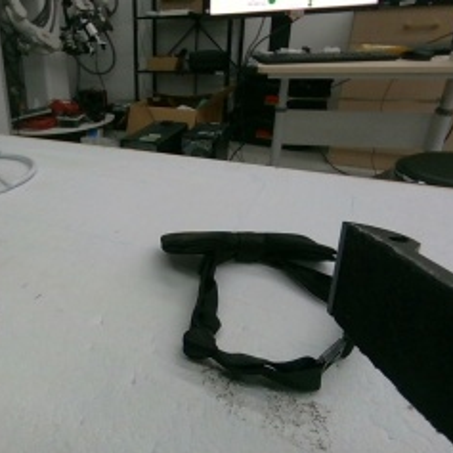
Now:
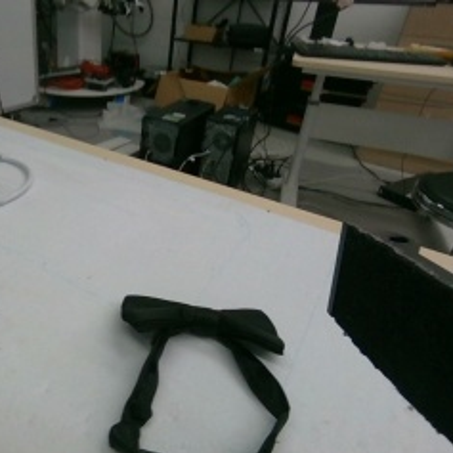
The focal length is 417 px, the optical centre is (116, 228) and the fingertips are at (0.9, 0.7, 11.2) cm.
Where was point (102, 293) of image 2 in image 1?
[135, 242]
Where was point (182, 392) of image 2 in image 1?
[244, 307]
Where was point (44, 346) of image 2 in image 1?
[88, 288]
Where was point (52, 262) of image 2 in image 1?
[76, 224]
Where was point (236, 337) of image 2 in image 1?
[284, 255]
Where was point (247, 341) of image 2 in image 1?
[296, 258]
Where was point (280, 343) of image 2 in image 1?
[332, 250]
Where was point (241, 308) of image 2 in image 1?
[282, 232]
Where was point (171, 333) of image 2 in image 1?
[217, 260]
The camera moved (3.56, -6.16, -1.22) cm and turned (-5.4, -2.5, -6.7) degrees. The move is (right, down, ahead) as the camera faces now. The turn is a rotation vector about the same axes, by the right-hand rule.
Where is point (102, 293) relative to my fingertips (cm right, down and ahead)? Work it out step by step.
Match in image 1: (135, 242)
Lens distortion: small
Corrected for the turn = (135, 242) rotated by (5.4, 2.5, 6.7) degrees = (154, 206)
Disparity in y = 206 - 293 = -87 px
Pixels from centre = 206 - 228 = -22 px
Depth = (focal length · move down - pixels from centre · move ahead) / disparity = (417 · (-6.16) - (-22) · (-1.22)) / (-87) = (-2568.72 - 26.84) / (-87) = -2595.56 / (-87) = 29.8 cm
Right of the camera = (x - centre x) · depth / focal length = (102 - 116) · 29.8 / 417 = -1.0 cm
Down from the camera = (y - centre y) · depth / focal length = (293 - 228) · 29.8 / 417 = 4.6 cm
From the fingertips = (right, down, depth) - fingertips = (-1.0, 4.6, 29.8) - (0.9, 0.7, 11.2) = (-1.9, 3.9, 18.6) cm
Between the fingers? no
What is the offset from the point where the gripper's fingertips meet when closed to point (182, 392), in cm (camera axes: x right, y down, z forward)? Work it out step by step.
Match in image 1: (244, 307)
Lens distortion: small
Corrected for the turn = (244, 307) rotated by (5.4, 2.5, 6.7) degrees = (254, 283)
Disparity in y = 283 - 392 = -109 px
Pixels from centre = 283 - 228 = 55 px
Depth = (focal length · move down - pixels from centre · move ahead) / disparity = (417 · (-6.16) - 55 · (-1.22)) / (-109) = (-2568.72 - (-67.1)) / (-109) = -2501.62 / (-109) = 23.0 cm
Right of the camera = (x - centre x) · depth / focal length = (182 - 116) · 23.0 / 417 = 3.6 cm
Down from the camera = (y - centre y) · depth / focal length = (392 - 228) · 23.0 / 417 = 9.0 cm
From the fingertips = (right, down, depth) - fingertips = (3.6, 9.0, 23.0) - (0.9, 0.7, 11.2) = (2.7, 8.3, 11.8) cm
Between the fingers? no
